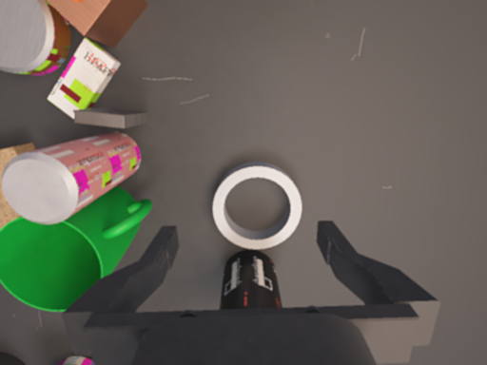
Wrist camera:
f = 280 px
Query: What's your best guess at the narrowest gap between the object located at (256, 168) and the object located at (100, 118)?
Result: 10.3 centimetres.
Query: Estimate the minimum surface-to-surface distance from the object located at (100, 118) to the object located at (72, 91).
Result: 1.4 centimetres.
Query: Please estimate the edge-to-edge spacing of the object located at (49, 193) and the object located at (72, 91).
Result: 2.5 centimetres.
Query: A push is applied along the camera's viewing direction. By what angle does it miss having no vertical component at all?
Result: 74 degrees.
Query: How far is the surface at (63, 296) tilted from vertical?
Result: 1 degree.
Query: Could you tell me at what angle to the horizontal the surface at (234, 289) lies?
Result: 90 degrees.
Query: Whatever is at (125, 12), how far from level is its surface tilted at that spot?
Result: 90 degrees.
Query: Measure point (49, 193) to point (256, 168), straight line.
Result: 18.4 centimetres.
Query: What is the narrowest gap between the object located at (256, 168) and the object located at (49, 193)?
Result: 9.2 centimetres.
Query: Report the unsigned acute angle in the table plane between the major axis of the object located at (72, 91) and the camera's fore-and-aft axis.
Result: 40 degrees.
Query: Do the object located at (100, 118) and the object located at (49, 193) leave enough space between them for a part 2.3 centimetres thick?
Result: No.
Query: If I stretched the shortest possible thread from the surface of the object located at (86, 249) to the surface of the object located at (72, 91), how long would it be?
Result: 7.2 centimetres.
